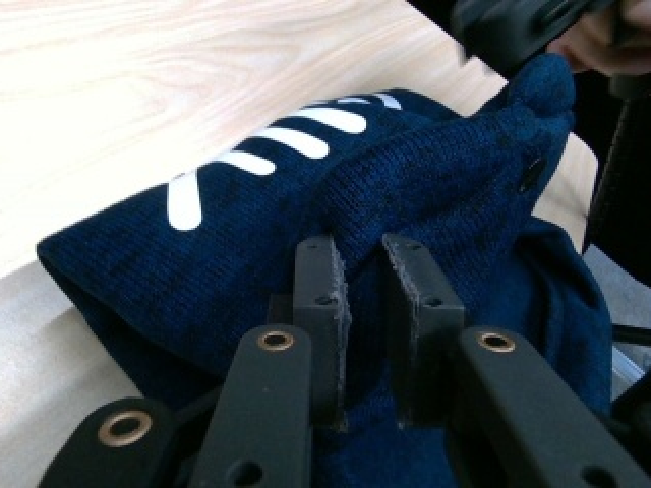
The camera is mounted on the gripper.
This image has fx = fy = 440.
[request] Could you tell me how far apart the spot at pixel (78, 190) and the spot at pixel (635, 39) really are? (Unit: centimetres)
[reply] about 27.5 cm
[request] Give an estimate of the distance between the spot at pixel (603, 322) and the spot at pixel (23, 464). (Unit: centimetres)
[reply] about 27.5 cm
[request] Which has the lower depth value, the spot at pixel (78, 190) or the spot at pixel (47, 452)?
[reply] the spot at pixel (47, 452)
